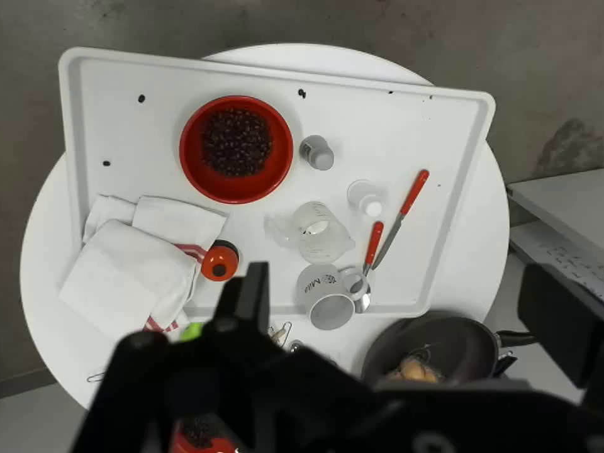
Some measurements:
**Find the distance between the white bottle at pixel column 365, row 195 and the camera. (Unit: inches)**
30.3 in

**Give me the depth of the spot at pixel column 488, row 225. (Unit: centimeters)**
88.7 cm

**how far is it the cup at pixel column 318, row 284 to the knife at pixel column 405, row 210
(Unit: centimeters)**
20.5 cm

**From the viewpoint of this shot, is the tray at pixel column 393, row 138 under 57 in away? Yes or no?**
Yes

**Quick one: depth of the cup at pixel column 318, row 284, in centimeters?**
83.5 cm

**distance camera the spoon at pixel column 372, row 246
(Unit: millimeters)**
844 mm

